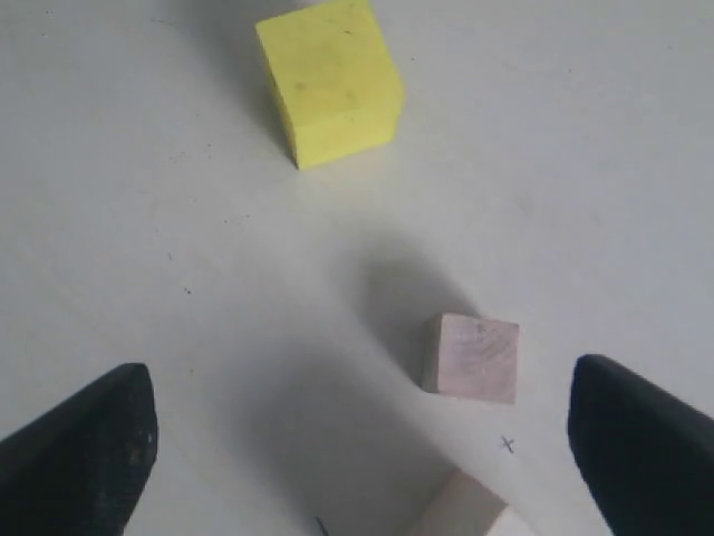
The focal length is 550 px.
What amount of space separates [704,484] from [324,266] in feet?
0.817

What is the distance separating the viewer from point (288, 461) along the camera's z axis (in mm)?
291

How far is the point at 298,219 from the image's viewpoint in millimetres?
322

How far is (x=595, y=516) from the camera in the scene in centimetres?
29.4

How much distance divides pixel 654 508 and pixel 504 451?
0.726 feet

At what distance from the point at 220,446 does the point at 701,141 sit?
13.44 inches

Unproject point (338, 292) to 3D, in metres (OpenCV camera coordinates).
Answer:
(-0.010, 0.027, 0.313)

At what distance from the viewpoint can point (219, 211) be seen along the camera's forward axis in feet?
1.051

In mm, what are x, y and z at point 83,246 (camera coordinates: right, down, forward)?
(-153, 1, 311)

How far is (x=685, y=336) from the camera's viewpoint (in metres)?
0.320

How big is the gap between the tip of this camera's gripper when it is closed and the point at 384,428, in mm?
189

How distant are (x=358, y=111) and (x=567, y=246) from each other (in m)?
0.151

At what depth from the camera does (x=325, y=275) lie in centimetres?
31.5

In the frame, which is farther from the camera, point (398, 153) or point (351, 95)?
point (398, 153)

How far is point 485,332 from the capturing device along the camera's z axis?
0.272m

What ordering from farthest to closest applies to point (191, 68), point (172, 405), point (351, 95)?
point (191, 68), point (172, 405), point (351, 95)

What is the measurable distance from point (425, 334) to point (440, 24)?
20.1 cm

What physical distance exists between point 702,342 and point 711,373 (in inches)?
0.70

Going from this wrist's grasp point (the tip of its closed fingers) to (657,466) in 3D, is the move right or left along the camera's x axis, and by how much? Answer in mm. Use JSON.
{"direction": "right", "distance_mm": 47}

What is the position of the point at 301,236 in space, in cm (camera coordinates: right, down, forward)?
(-3.1, -0.5, 32.0)

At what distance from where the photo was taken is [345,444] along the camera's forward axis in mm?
294

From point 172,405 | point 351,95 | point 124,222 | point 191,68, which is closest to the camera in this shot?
point 351,95

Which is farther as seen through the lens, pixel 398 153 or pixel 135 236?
pixel 398 153

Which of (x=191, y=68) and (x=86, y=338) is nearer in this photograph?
(x=86, y=338)

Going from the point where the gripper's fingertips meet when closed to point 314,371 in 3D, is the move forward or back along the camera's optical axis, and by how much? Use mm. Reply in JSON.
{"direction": "forward", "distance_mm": 182}

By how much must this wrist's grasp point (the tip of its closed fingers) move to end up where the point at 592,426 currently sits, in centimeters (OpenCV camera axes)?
(4.5, 0.2, -1.0)

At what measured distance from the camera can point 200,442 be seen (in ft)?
0.955
